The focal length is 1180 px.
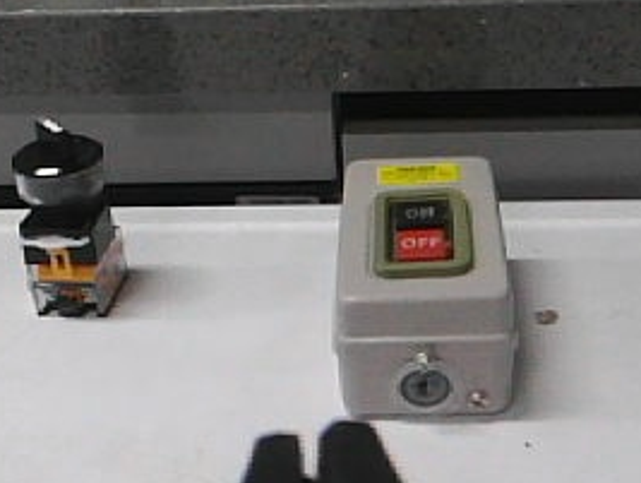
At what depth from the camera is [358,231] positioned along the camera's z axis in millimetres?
414

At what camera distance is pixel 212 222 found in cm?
52.8

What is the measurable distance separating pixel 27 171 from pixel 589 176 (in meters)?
0.244

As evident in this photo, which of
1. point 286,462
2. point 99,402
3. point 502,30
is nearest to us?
point 286,462

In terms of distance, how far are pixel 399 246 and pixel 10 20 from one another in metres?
0.207

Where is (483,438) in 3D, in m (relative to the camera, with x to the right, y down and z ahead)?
(0.053, 0.064, 0.391)

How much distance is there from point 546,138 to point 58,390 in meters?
0.234

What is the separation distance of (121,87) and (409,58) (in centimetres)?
12.4

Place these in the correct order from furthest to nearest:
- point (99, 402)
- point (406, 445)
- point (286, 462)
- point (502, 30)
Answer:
point (502, 30), point (99, 402), point (406, 445), point (286, 462)

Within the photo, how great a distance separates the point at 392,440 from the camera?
39.2cm

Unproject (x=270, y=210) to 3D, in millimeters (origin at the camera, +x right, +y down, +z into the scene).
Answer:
(-23, -14, 534)

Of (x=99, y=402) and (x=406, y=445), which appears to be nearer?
(x=406, y=445)

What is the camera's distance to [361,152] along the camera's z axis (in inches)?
20.92

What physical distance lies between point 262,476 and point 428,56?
0.401 metres

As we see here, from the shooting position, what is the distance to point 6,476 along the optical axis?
0.387 meters

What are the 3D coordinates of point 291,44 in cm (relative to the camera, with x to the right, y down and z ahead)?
(-1.2, -8.2, 49.0)

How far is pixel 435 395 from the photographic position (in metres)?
0.391

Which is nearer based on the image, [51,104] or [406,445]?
[406,445]

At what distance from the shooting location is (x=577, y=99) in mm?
515

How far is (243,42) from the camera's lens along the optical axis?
491 millimetres

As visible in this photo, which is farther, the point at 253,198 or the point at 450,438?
the point at 253,198

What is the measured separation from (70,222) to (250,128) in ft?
0.372

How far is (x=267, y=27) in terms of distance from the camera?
48.7 centimetres
